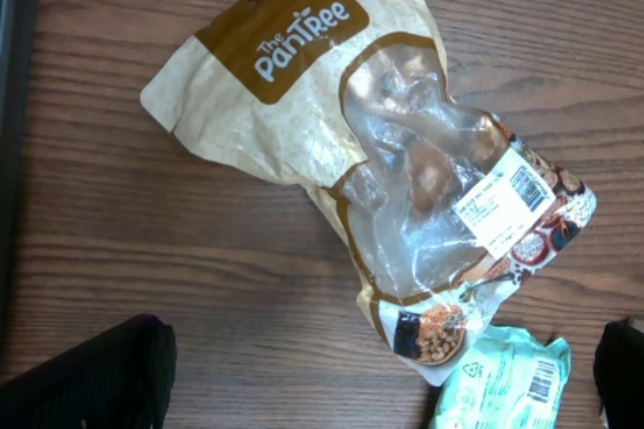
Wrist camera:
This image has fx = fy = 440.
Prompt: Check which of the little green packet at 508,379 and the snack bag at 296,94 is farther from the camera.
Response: the little green packet

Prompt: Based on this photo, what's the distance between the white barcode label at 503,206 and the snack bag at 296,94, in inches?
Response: 4.7 inches

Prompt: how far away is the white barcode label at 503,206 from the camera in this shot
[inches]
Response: 9.2 inches

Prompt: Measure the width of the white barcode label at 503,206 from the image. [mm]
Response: 46 millimetres

